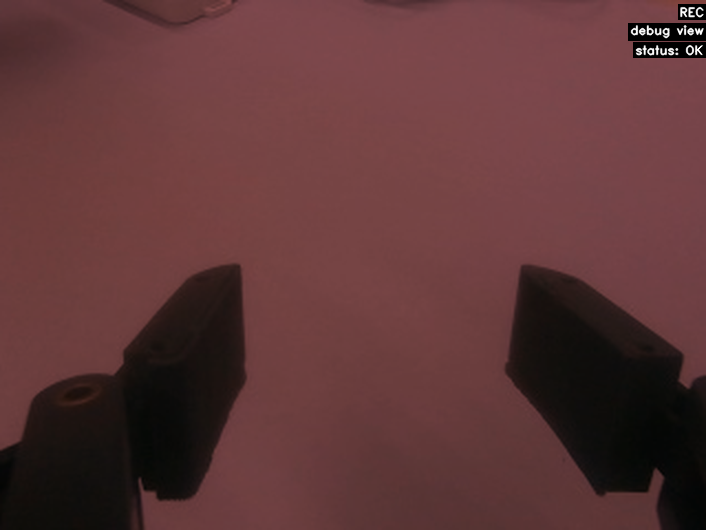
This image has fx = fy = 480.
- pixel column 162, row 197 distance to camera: 9.2 in
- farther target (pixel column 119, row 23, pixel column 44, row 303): pixel column 119, row 23
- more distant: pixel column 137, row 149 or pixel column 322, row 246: pixel column 137, row 149
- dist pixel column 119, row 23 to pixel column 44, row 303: 9.7 in
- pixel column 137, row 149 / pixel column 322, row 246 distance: 4.9 in
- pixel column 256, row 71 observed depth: 11.7 in
